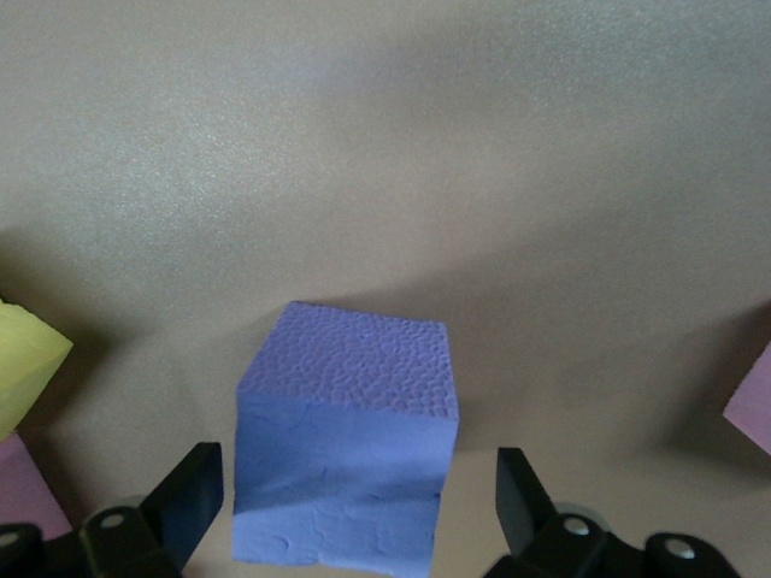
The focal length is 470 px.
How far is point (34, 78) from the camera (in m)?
0.150
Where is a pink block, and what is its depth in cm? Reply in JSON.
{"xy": [28, 500], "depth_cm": 20.4}
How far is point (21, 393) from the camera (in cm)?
16.4
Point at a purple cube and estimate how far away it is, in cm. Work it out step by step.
Location: (346, 430)
Opposite edges: (237, 428), (451, 450)
Size in the image = sqrt((451 - 237)^2 + (450 - 428)^2) = 215 px
Real size: about 5.7 cm
Depth = focal length * real size / size in the image = 470 * 5.7 / 215 = 12.5 cm
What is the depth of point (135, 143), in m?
0.156
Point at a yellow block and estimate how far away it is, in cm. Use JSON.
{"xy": [33, 349], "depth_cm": 17.0}
